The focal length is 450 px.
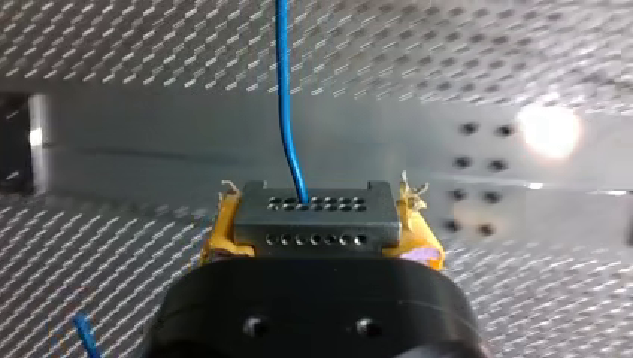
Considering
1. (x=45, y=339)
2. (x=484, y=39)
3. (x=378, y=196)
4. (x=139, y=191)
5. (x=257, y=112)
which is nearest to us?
(x=378, y=196)

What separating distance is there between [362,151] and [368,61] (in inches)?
3.15

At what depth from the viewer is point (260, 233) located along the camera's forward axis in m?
0.116

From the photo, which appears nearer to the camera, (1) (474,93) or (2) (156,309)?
(1) (474,93)

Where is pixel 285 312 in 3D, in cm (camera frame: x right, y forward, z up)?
(-0.5, 7.5, -2.1)

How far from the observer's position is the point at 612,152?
1.276 feet

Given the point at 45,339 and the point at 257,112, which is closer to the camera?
the point at 257,112

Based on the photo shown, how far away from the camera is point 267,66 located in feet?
1.335

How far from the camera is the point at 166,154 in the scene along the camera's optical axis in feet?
1.434

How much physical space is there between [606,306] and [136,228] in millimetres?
462

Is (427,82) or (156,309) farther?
(156,309)

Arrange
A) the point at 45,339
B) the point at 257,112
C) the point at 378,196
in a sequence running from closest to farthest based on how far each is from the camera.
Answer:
the point at 378,196 < the point at 257,112 < the point at 45,339

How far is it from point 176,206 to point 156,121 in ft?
0.281

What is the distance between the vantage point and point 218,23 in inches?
15.87

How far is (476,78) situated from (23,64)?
42.5cm

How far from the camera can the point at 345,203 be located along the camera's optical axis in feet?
0.404

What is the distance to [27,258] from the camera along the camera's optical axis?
47.9 centimetres

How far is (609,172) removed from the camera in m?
0.393

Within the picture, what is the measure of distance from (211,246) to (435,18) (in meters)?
0.334

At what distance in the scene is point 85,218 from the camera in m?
0.462

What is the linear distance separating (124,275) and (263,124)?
220mm

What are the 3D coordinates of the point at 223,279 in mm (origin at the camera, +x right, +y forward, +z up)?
(-17, 82, -17)

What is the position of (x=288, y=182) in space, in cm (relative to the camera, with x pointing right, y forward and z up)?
(-2.5, 43.0, 0.2)
